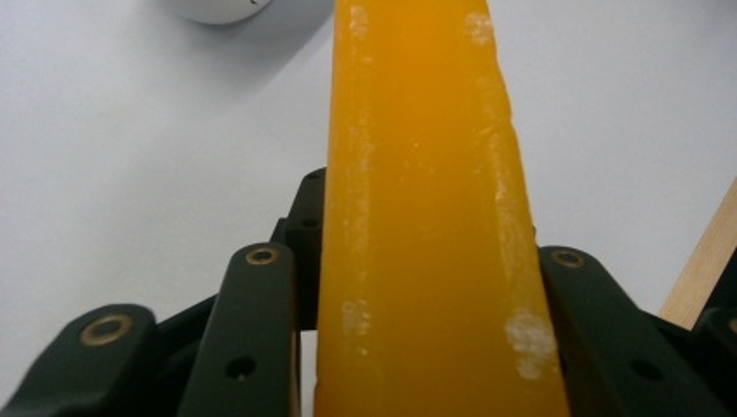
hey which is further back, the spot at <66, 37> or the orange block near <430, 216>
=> It would be the spot at <66, 37>.
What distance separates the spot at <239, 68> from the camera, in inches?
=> 8.3 in or so.
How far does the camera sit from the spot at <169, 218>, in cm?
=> Maybe 18.8 cm.
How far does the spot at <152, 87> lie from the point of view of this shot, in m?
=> 0.204 m.
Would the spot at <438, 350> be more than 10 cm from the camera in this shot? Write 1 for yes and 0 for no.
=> 0
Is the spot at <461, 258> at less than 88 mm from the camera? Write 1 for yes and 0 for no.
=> 1
